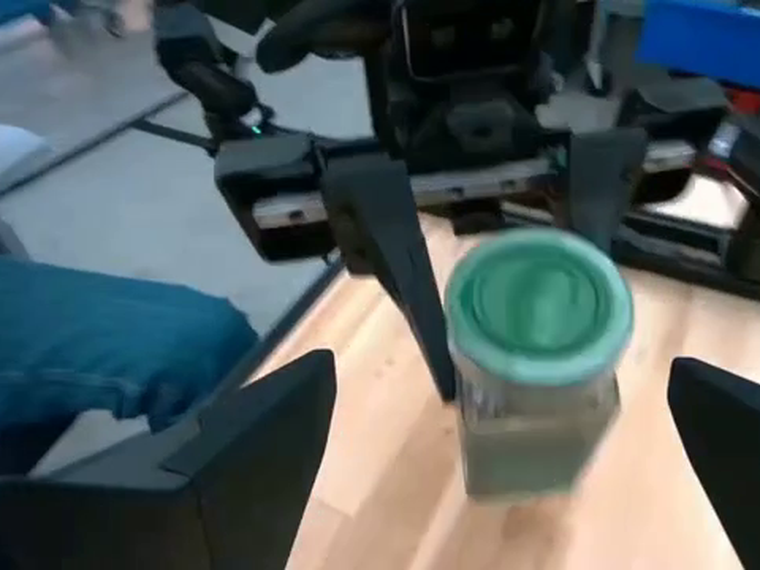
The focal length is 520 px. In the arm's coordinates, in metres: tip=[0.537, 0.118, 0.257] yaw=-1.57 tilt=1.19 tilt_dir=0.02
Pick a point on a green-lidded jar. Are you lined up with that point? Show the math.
Green-lidded jar: at (537, 298)
Where the gripper would land if lowered vertically: (506, 376)
Offset right in the picture ~ 0.007 m
Offset up in the picture ~ 0.016 m
Picture right, in the arm's axes = (cos(yaw), sin(yaw)) = (cos(-1.57), sin(-1.57)) = (0.001, -1.000)
Picture up, in the arm's axes = (-sin(yaw), cos(yaw)) = (1.000, 0.001)
Move = offset right * picture right + offset up * picture up = 0.007 * (0.001, -1.000) + 0.016 * (1.000, 0.001) = (0.016, -0.007) m
Goal = tip + move = (0.537, 0.118) + (0.016, -0.007) = (0.553, 0.111) m
Length of the move = sqrt(0.016**2 + (-0.007)**2) = 0.017 m
Lined up (within 0.02 m)? 0.017 < 0.02, so yes
